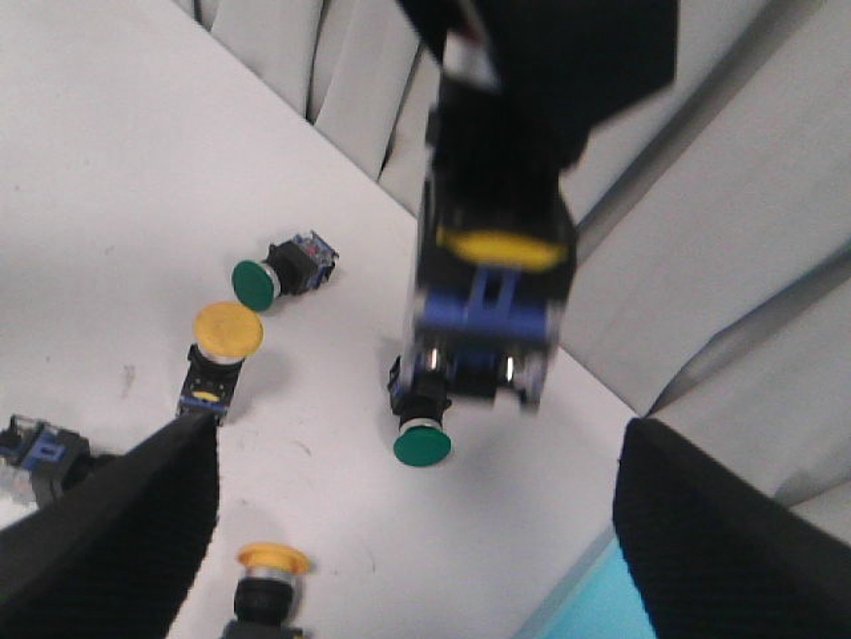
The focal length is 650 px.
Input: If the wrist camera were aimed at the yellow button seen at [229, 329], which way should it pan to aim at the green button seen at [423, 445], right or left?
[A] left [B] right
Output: B
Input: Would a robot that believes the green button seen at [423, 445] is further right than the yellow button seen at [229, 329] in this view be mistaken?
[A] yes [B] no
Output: B
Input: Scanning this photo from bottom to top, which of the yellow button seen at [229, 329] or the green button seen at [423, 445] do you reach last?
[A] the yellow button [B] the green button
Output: A
